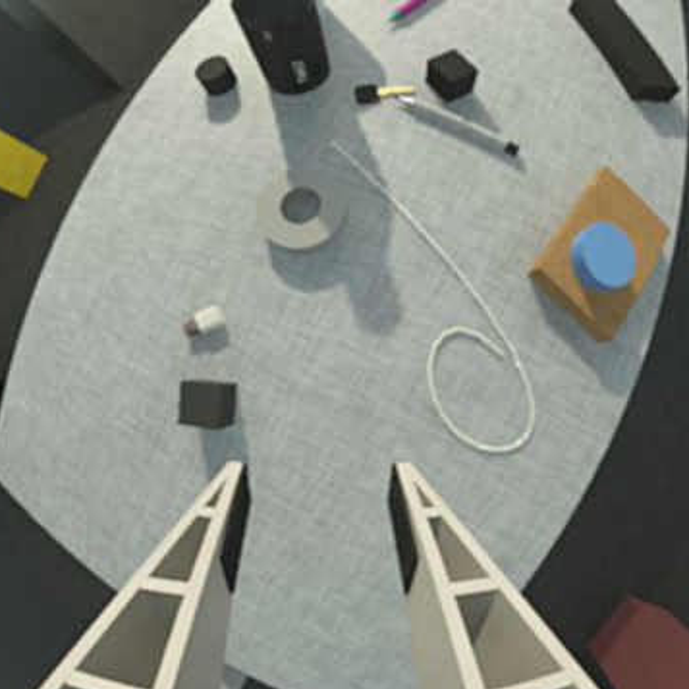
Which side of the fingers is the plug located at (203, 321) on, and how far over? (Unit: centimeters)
Left 9.2 centimeters
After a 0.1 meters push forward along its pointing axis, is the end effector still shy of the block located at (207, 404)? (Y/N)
Y
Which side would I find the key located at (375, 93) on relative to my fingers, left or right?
Right
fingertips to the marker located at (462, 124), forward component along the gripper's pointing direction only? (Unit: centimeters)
25.1 centimeters
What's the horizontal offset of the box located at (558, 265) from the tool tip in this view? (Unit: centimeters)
Right 17.5 centimeters
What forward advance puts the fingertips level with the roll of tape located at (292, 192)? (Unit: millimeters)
240 millimeters
